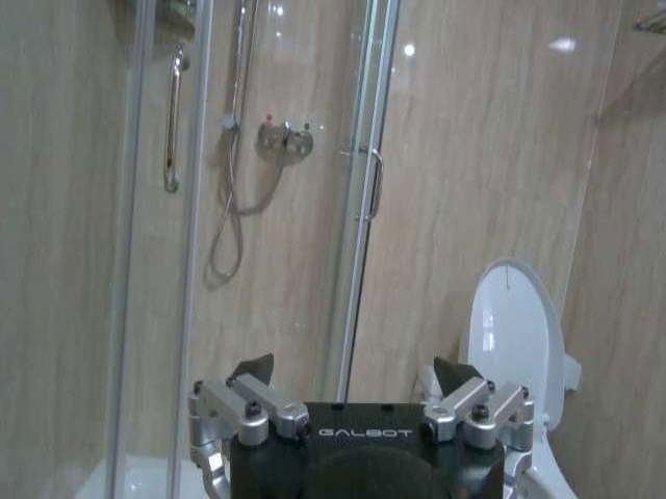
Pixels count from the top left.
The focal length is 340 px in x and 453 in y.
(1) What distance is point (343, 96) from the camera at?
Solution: 1.37 m
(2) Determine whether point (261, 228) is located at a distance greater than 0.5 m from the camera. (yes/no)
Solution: Yes
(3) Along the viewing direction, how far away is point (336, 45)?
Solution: 1.35 m
